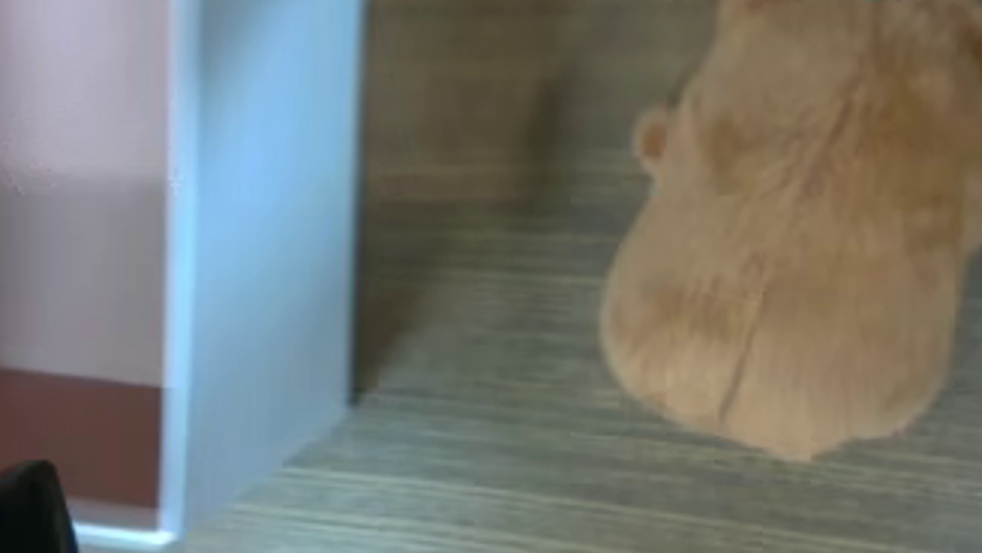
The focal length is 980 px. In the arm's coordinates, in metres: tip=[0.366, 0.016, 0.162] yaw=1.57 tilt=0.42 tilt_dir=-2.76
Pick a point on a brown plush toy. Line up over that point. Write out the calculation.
Brown plush toy: at (842, 118)
Where the gripper would land: (650, 305)
Offset right in the image ≈ 0.038 m
Offset up in the image ≈ 0.038 m
Image right, in the arm's axes = (cos(yaw), sin(yaw)) = (cos(1.57), sin(1.57)) = (0.001, 1.000)
Image up, in the arm's axes = (-sin(yaw), cos(yaw)) = (-1.000, 0.001)
Move = offset right × image right + offset up × image up = 0.038 × (0.001, 1.000) + 0.038 × (-1.000, 0.001) = (-0.038, 0.038) m
New position = tip + move = (0.366, 0.016) + (-0.038, 0.038) = (0.328, 0.054) m
Length of the move = √((-0.038)² + 0.038²) = 0.054 m
Lined up already (within 0.02 m)? 0.054 ≥ 0.02, so no
